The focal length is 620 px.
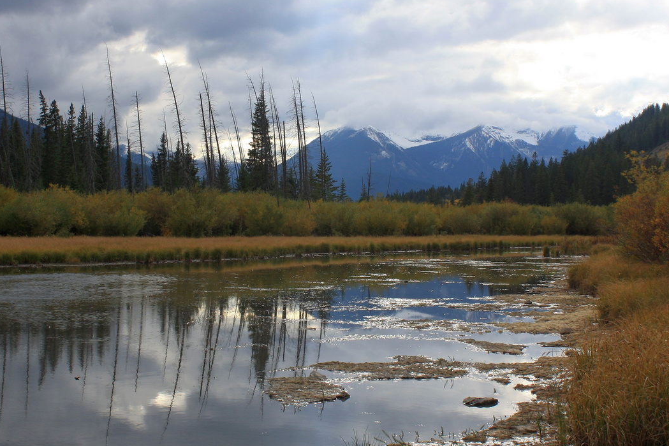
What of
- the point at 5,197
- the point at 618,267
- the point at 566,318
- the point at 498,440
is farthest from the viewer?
the point at 5,197

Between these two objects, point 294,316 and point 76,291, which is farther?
point 76,291

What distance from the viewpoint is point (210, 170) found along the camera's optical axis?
216 feet

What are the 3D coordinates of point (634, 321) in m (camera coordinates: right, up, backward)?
(4.91, -1.61, -10.42)

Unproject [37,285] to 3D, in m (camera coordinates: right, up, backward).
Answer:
(-11.57, -2.41, -23.93)

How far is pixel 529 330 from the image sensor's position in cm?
1620

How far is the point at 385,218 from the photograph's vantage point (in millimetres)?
58226

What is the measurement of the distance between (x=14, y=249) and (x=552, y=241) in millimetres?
45437

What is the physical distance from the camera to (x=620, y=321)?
12.7 meters

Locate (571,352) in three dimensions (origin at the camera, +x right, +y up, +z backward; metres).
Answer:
(3.67, -2.01, -9.83)

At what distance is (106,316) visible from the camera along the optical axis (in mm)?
17459

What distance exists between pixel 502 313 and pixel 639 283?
393 cm

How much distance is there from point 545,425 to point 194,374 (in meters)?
6.36

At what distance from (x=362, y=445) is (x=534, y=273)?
84.8ft

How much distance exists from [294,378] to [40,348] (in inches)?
235

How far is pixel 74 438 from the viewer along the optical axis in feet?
27.0

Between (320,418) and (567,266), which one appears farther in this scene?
(567,266)

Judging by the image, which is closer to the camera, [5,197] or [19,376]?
[19,376]

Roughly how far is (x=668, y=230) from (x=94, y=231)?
40.8 meters

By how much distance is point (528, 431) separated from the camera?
27.4 feet

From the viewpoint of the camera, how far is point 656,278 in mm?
17852

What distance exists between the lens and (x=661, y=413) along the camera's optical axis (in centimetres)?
713

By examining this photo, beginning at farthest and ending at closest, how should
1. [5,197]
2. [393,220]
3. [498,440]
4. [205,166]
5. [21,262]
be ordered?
[205,166], [393,220], [5,197], [21,262], [498,440]
